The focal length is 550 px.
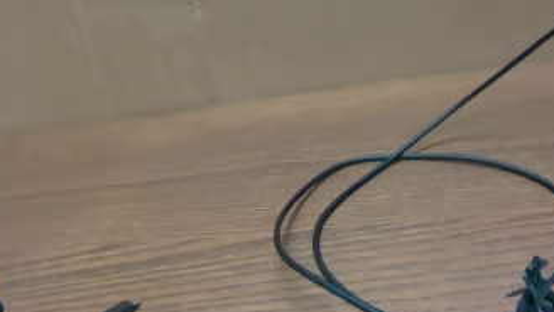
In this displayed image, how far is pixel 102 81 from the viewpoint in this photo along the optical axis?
664 millimetres

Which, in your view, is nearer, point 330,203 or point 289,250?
point 289,250

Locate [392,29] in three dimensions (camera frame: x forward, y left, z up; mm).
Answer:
(593, -125, 138)

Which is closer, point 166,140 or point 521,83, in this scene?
point 521,83

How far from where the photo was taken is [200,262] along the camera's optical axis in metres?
0.41

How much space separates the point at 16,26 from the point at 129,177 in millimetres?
266

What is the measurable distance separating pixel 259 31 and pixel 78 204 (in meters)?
0.27

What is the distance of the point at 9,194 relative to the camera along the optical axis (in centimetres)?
55.7

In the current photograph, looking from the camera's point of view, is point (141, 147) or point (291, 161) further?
point (141, 147)

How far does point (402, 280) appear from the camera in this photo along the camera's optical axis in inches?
14.02

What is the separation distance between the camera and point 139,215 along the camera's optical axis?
0.48m

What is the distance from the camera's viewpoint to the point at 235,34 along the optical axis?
0.62 meters

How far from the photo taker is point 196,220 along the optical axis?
0.46 m

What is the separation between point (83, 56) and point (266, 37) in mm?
226

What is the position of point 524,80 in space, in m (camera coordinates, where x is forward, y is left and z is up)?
(0.558, -0.248, 0.077)

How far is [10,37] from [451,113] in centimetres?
51.7

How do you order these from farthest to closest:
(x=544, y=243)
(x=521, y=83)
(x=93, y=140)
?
(x=93, y=140), (x=521, y=83), (x=544, y=243)

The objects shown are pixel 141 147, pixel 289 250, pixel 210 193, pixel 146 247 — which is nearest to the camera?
pixel 289 250

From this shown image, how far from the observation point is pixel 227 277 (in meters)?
0.39

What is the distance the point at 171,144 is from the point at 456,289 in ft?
1.12

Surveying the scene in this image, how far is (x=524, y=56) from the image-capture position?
53.8cm

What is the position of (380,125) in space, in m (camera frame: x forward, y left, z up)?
(0.535, -0.100, 0.030)

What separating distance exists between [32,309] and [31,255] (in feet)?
0.24
